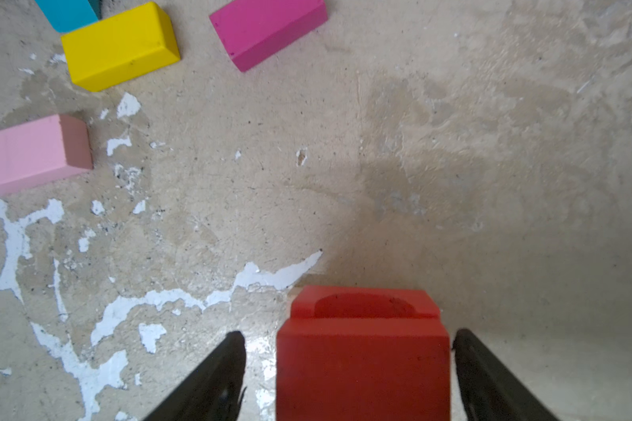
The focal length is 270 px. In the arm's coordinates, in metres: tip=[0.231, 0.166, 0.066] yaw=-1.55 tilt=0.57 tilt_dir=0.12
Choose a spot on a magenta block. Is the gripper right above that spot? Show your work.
Magenta block: at (281, 9)
Going straight down, the gripper lands at: (344, 348)
Offset right in the image ≈ -0.037 m
Offset up in the image ≈ 0.151 m
Image right, in the arm's axes = (cos(yaw), sin(yaw)) = (cos(-1.55), sin(-1.55)) = (0.021, -1.000)
Image up, in the arm's axes = (-sin(yaw), cos(yaw)) = (1.000, 0.021)
Move = offset right · image right + offset up · image up = -0.037 · (0.021, -1.000) + 0.151 · (1.000, 0.021) = (0.150, 0.040) m
New position = tip + move = (0.231, 0.166) + (0.150, 0.040) = (0.381, 0.206) m
Length of the move = √(0.150² + 0.040²) = 0.155 m
Lined up (within 0.02 m)? 0.155 ≥ 0.02, so no
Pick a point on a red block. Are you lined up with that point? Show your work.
Red block: at (363, 342)
Going straight down, the gripper lands at: (344, 348)
Offset right in the image ≈ 0.006 m
Offset up in the image ≈ 0.003 m
Image right, in the arm's axes = (cos(yaw), sin(yaw)) = (cos(-1.55), sin(-1.55)) = (0.021, -1.000)
Image up, in the arm's axes = (-sin(yaw), cos(yaw)) = (1.000, 0.021)
Move = offset right · image right + offset up · image up = 0.006 · (0.021, -1.000) + 0.003 · (1.000, 0.021) = (0.003, -0.006) m
New position = tip + move = (0.231, 0.166) + (0.003, -0.006) = (0.234, 0.160) m
Length of the move = √(0.003² + (-0.006)²) = 0.007 m
Lined up (within 0.02 m)? 0.007 < 0.02, so yes
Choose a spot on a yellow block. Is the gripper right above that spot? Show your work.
Yellow block: at (122, 47)
Going straight down, the gripper lands at: (344, 348)
Offset right in the image ≈ -0.128 m
Offset up in the image ≈ 0.135 m
Image right, in the arm's axes = (cos(yaw), sin(yaw)) = (cos(-1.55), sin(-1.55)) = (0.021, -1.000)
Image up, in the arm's axes = (-sin(yaw), cos(yaw)) = (1.000, 0.021)
Move = offset right · image right + offset up · image up = -0.128 · (0.021, -1.000) + 0.135 · (1.000, 0.021) = (0.132, 0.131) m
New position = tip + move = (0.231, 0.166) + (0.132, 0.131) = (0.363, 0.297) m
Length of the move = √(0.132² + 0.131²) = 0.186 m
Lined up (within 0.02 m)? 0.186 ≥ 0.02, so no
